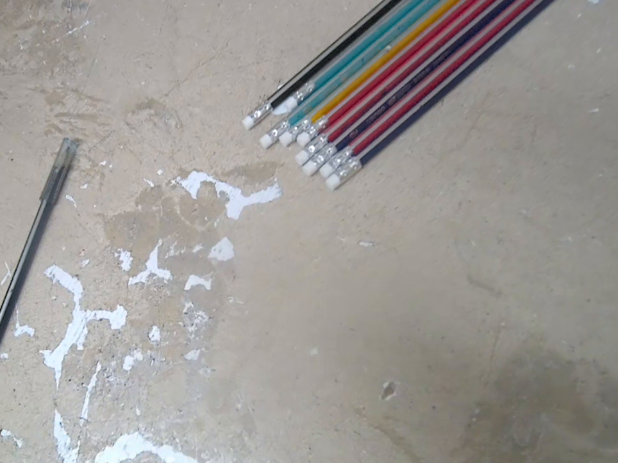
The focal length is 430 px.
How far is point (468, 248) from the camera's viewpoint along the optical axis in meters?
0.237

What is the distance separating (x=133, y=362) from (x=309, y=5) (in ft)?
0.801

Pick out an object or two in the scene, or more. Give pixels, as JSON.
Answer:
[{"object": "clear protective cover", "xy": [66, 152]}]

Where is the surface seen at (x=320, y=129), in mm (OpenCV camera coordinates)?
(3, -54, 268)

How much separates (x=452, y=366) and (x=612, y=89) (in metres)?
0.152

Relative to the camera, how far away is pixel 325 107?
27.4cm

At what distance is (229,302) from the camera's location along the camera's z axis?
0.235m

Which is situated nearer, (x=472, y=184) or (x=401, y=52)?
(x=472, y=184)

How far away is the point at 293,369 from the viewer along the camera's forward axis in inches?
8.60

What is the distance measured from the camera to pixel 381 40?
28.9cm

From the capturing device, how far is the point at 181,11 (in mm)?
327

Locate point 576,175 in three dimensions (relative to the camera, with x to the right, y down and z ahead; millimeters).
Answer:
(121, -22, 248)

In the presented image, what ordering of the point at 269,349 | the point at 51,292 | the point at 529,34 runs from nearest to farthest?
the point at 269,349, the point at 51,292, the point at 529,34

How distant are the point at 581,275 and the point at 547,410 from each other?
2.33 inches

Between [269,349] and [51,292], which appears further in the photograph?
[51,292]

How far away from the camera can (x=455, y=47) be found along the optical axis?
283 millimetres

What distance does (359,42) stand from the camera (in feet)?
0.958

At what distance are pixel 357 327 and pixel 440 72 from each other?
14.3cm
